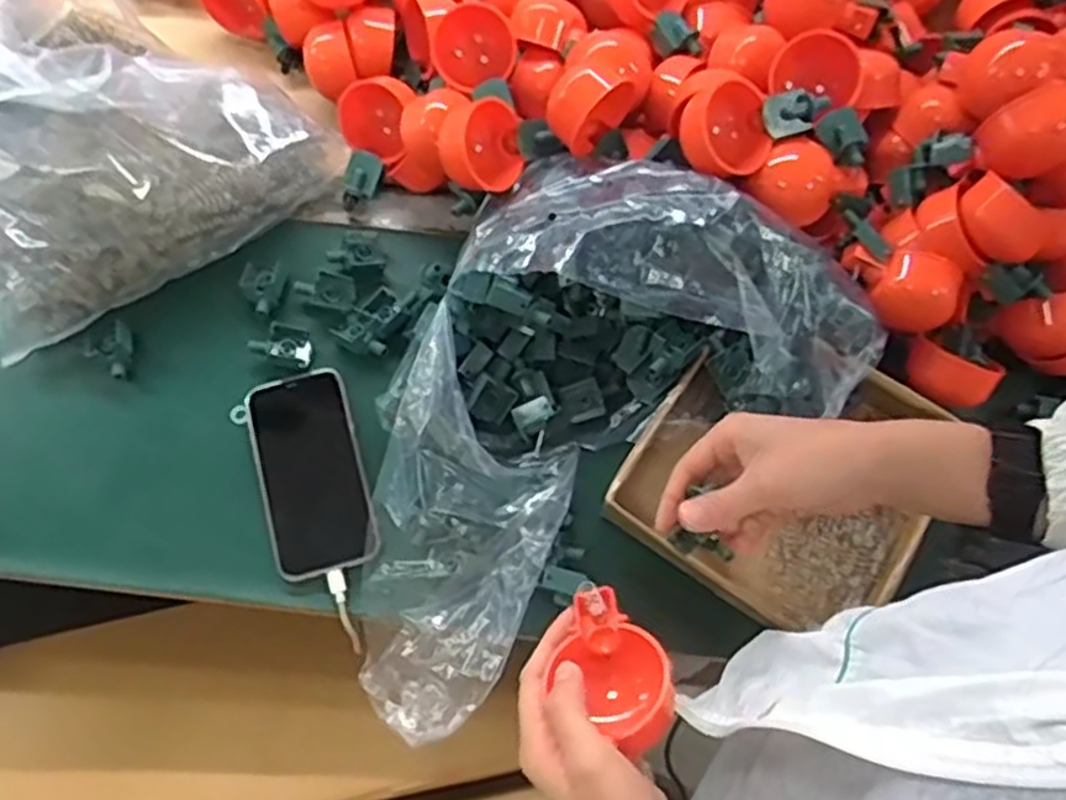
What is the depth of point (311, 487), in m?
0.61
